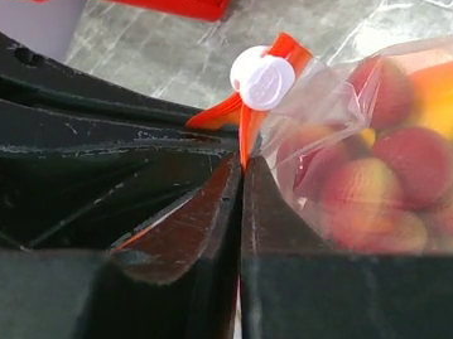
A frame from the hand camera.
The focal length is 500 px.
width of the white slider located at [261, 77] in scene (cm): 1.6
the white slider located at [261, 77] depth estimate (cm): 13.4
